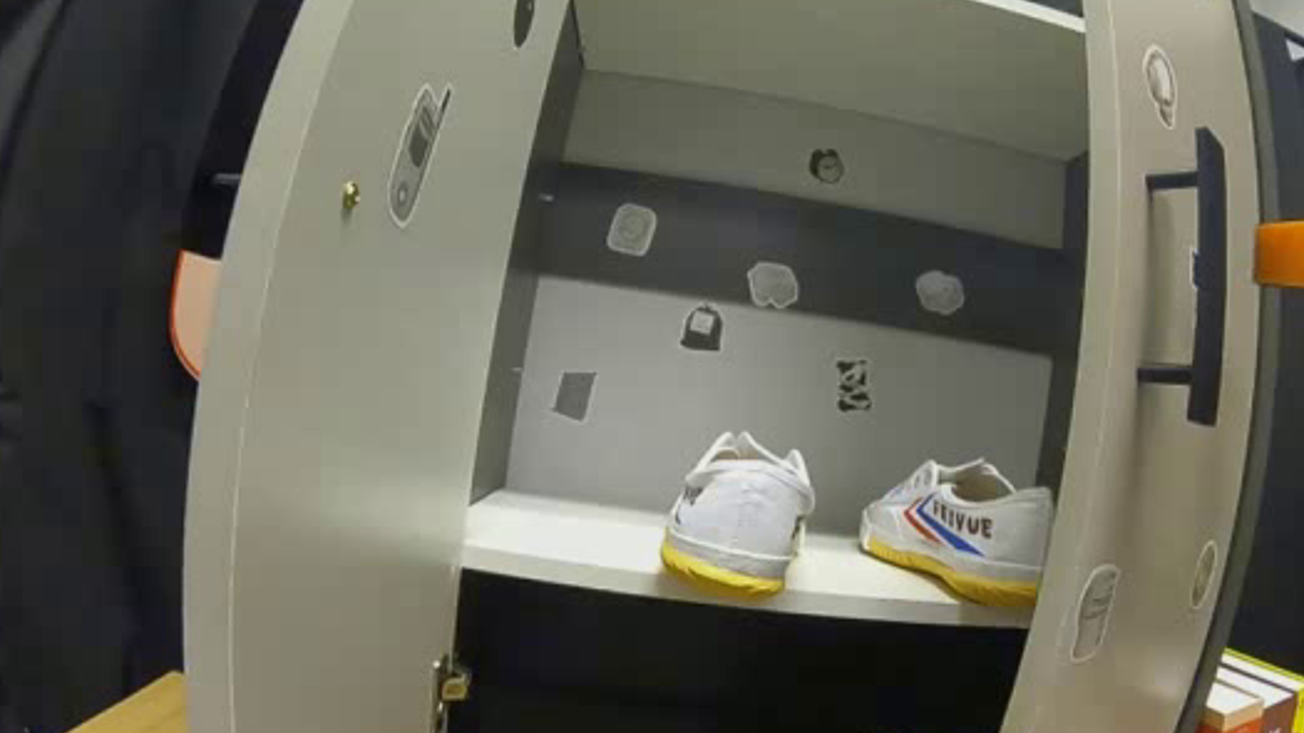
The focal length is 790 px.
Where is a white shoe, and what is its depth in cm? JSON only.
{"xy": [738, 515], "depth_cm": 41.4}
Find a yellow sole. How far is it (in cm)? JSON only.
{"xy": [1014, 595], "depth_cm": 43.7}
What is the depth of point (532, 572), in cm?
45.2
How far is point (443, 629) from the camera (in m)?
0.42
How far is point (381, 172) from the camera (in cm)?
22.7
